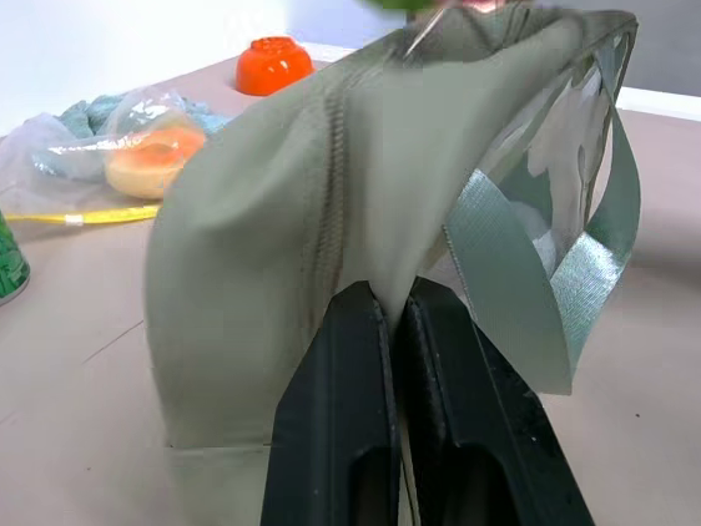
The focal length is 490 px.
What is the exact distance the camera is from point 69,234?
353 millimetres

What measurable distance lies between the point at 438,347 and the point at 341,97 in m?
0.06

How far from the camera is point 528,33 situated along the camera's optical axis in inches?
5.43

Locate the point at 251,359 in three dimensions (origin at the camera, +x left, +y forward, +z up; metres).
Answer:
(0.023, 0.112, -0.022)

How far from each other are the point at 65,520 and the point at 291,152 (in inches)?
7.25

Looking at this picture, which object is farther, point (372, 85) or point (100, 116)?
point (100, 116)

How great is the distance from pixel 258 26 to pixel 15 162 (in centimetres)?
48.8

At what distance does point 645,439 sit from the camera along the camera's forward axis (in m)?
0.21

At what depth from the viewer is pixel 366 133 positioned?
97 millimetres

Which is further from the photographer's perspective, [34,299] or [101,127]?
[101,127]

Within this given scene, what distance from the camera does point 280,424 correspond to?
6.2 cm

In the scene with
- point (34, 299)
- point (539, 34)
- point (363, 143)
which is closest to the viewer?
point (363, 143)

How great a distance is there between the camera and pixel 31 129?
1.324 ft

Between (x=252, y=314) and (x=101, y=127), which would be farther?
(x=101, y=127)

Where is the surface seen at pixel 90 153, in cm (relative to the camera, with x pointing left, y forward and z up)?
(20.6, 38.6, 8.7)

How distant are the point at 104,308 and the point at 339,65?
0.810 feet

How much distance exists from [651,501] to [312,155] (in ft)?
0.63

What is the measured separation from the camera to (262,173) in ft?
0.32

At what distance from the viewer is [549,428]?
2.41 inches

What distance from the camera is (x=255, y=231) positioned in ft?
0.32

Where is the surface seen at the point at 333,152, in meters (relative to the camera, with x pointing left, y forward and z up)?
(0.003, 0.098, 0.022)

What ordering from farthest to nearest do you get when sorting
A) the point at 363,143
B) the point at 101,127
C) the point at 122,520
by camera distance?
the point at 101,127
the point at 122,520
the point at 363,143

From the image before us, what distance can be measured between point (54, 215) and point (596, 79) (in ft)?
1.17
